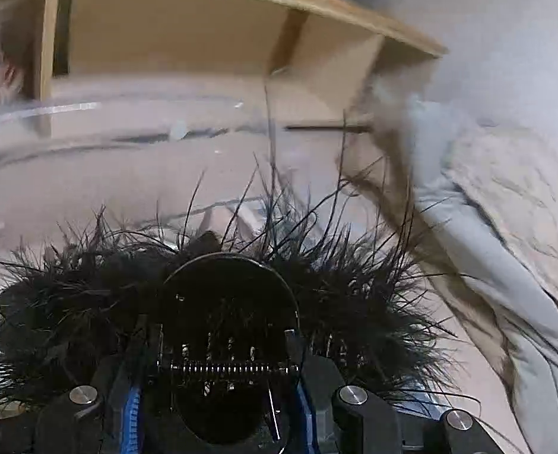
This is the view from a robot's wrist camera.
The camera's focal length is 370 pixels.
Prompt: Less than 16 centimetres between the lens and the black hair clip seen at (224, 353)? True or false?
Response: true

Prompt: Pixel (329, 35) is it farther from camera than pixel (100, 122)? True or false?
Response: true

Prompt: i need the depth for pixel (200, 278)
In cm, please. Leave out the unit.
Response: 10.5

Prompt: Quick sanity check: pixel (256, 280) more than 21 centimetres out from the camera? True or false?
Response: false

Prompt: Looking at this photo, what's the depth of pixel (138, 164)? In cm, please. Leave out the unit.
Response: 51.1

